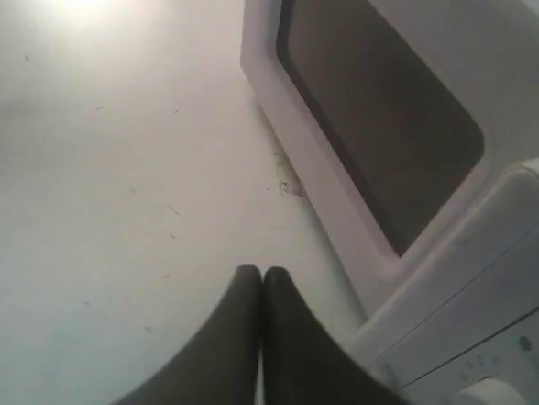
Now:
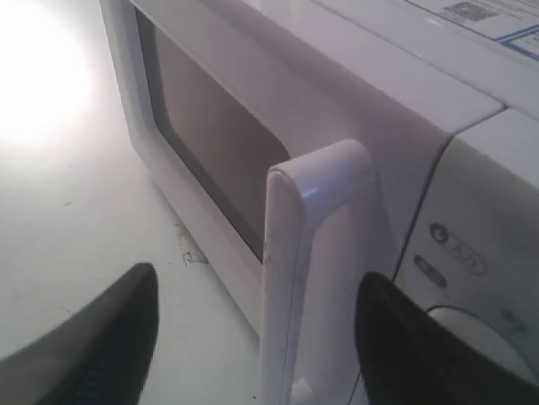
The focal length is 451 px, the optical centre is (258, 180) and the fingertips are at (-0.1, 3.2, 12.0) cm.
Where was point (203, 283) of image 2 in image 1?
[297, 214]
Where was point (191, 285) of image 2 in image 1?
[285, 214]
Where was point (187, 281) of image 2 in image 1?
[282, 210]
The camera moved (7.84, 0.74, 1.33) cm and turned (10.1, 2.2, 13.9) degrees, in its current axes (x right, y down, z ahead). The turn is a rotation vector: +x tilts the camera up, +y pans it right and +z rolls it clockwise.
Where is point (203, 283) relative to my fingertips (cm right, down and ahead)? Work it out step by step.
Match in image 1: (297, 214)
Lens distortion: small
Without the rotation = (297, 214) rotated by (-10.1, -2.2, -13.9) degrees = (298, 286)
Parallax in x = 298 - 203 = 95 px
Pixels from centre = 298 - 258 = 40 px
Depth = (focal length * move right - pixels from centre * move ahead) / parallax = (451 * 7.84 - 40 * 1.33) / 95 = (3535.84 - 53.2) / 95 = 3482.64 / 95 = 36.7 cm
Right of the camera = (x - centre x) * depth / focal length = (203 - 258) * 36.7 / 451 = -4.5 cm
Down from the camera = (y - centre y) * depth / focal length = (283 - 180) * 36.7 / 451 = 8.4 cm
Offset = (right, down, depth) - fingertips = (-4.5, 8.4, 36.7) - (-0.1, 3.2, 12.0) = (-4.4, 5.2, 24.7) cm
Would the fingertips close on that exact spot? no
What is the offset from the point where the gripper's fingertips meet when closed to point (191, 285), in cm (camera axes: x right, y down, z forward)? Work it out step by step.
Match in image 1: (285, 214)
Lens distortion: small
Without the rotation = (285, 214) rotated by (-10.1, -2.2, -13.9) degrees = (286, 289)
Parallax in x = 286 - 191 = 95 px
Pixels from centre = 286 - 258 = 28 px
Depth = (focal length * move right - pixels from centre * move ahead) / parallax = (451 * 7.84 - 28 * 1.33) / 95 = (3535.84 - 37.24) / 95 = 3498.6 / 95 = 36.8 cm
Right of the camera = (x - centre x) * depth / focal length = (191 - 258) * 36.8 / 451 = -5.5 cm
Down from the camera = (y - centre y) * depth / focal length = (285 - 180) * 36.8 / 451 = 8.6 cm
Offset = (right, down, depth) - fingertips = (-5.5, 8.6, 36.8) - (-0.1, 3.2, 12.0) = (-5.4, 5.4, 24.8) cm
Would the fingertips close on that exact spot? no
